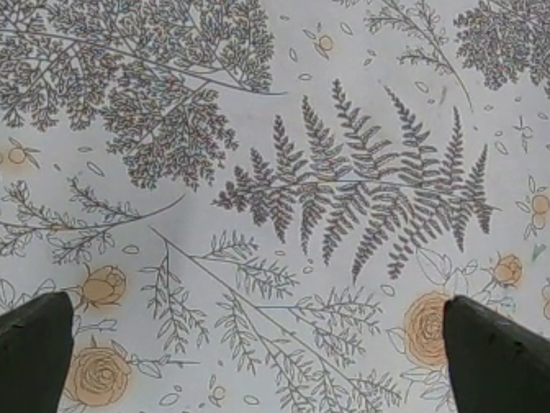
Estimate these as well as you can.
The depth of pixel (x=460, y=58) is 352 millimetres.
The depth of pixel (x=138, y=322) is 284 millimetres.
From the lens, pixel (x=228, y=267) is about 300 millimetres away.
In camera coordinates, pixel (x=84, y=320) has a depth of 276 millimetres.
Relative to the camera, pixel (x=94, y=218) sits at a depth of 280 millimetres.
